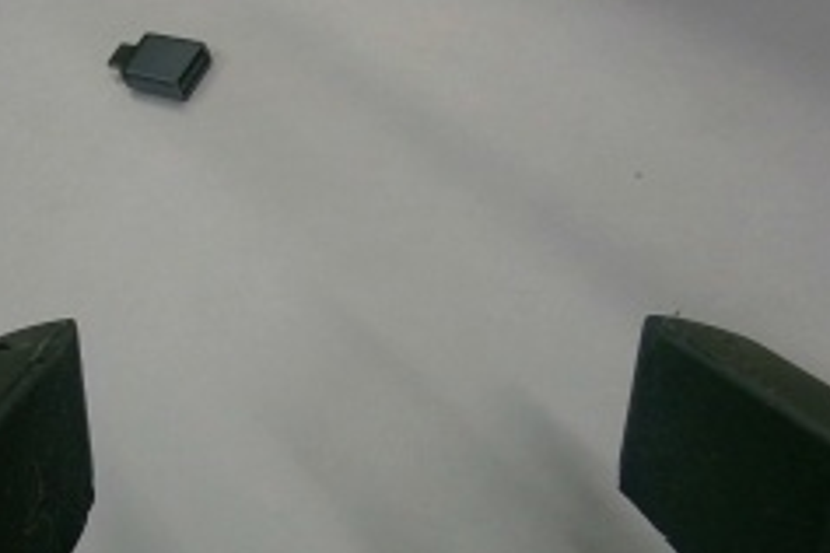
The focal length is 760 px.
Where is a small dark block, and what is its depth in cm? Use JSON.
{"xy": [162, 61], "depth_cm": 18.8}
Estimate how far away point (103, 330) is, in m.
0.168
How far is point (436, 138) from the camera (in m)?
0.163
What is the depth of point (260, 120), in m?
0.179
